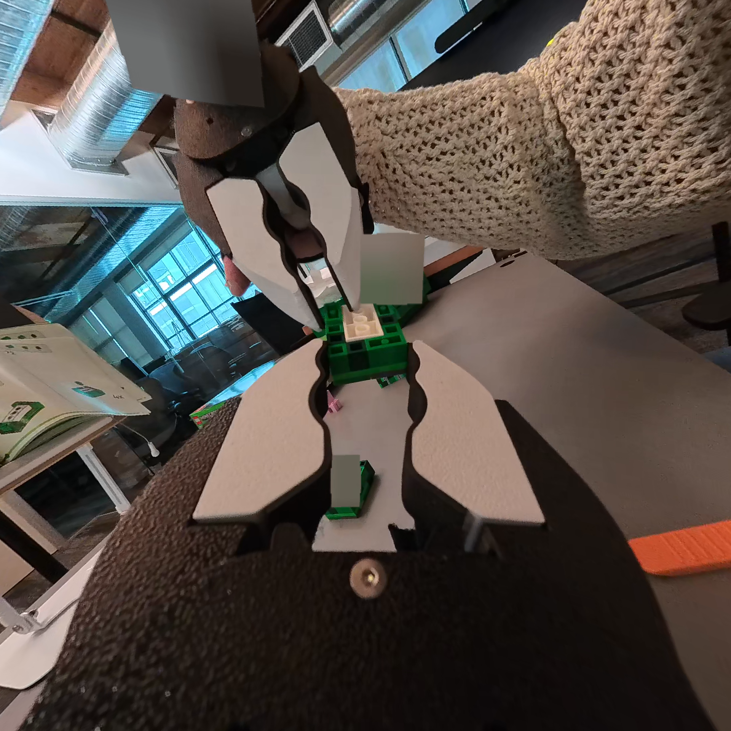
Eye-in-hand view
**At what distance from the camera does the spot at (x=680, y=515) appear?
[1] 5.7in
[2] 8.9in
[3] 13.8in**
1

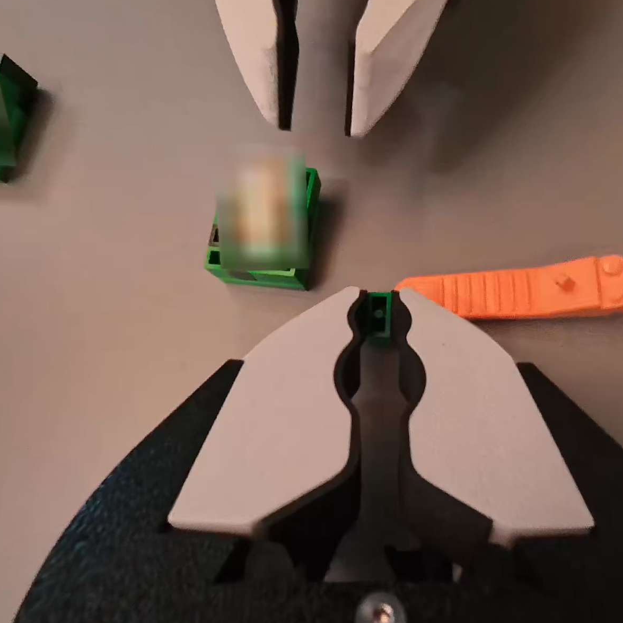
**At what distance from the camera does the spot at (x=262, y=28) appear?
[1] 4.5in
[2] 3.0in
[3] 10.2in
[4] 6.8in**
1

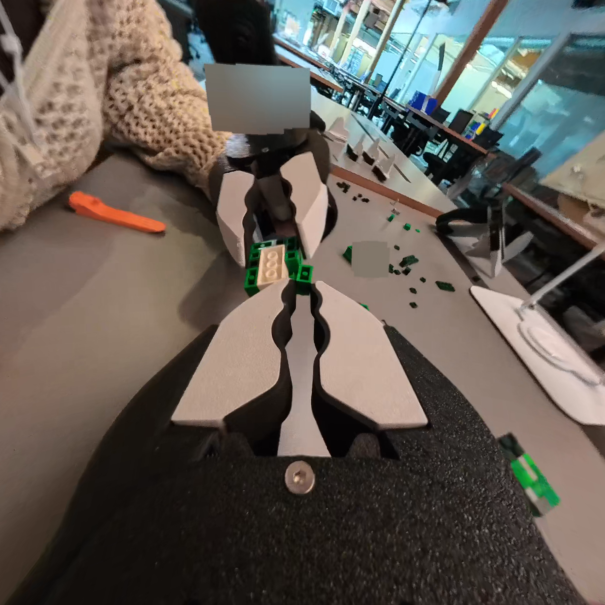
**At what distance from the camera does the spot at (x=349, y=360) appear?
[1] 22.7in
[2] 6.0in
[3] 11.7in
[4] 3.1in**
4

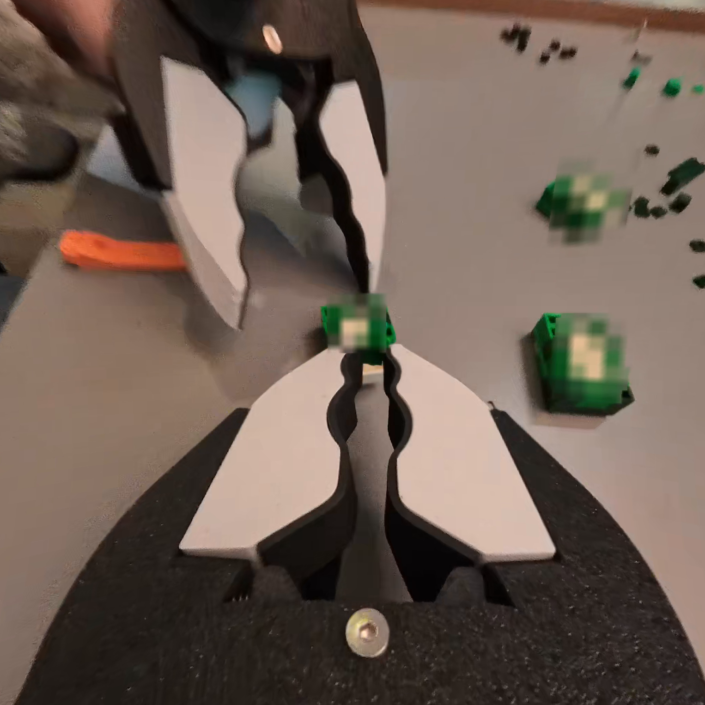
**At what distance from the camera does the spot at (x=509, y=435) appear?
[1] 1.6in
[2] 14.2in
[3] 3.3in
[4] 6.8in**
3

